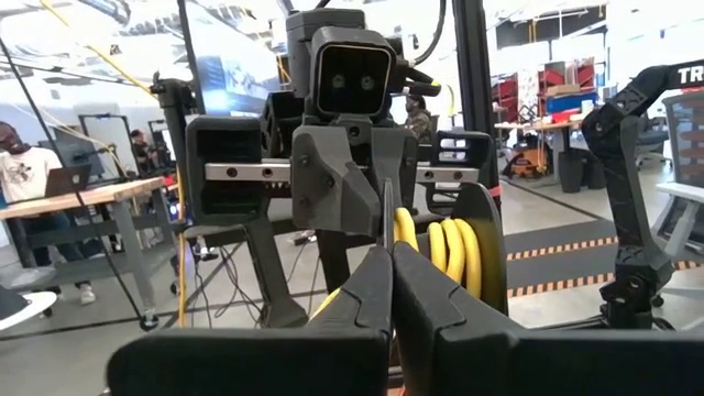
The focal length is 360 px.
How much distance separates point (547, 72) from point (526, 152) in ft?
3.677

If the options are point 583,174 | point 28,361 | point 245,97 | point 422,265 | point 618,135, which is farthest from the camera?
point 583,174

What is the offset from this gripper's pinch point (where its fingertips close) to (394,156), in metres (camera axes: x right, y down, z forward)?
(0.013, -0.045, 0.095)

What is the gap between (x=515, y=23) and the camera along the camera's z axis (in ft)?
16.402

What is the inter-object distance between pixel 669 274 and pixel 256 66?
1181mm

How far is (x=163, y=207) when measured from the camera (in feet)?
9.635

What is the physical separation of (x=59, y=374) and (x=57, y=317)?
0.962 meters

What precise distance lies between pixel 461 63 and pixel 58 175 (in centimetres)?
301.5

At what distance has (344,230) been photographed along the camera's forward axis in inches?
7.40

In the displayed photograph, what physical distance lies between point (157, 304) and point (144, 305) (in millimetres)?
137

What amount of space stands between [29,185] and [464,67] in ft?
10.216

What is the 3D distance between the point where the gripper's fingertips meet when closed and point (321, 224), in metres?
0.101

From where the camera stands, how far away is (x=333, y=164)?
0.617 feet

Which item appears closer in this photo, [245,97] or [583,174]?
[245,97]

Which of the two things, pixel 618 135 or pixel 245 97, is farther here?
pixel 245 97

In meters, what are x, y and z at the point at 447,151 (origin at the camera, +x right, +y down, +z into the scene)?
(0.063, -0.034, 0.243)

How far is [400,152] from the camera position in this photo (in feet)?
0.678

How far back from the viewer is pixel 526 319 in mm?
1916

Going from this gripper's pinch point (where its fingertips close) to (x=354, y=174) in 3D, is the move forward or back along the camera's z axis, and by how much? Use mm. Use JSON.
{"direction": "forward", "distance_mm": 72}

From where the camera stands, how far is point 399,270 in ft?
0.282

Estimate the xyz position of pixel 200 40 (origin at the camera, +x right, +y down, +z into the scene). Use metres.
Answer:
(-0.357, -0.374, 0.819)

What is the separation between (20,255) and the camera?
258.0 cm

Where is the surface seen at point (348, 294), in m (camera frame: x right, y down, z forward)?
(-0.001, 0.019, 0.072)

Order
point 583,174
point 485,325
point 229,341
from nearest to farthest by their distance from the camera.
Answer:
1. point 229,341
2. point 485,325
3. point 583,174

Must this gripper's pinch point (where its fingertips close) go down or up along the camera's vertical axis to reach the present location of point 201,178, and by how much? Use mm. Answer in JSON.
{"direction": "up", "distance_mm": 32}

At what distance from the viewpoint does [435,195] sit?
0.250 m

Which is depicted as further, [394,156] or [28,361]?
[28,361]
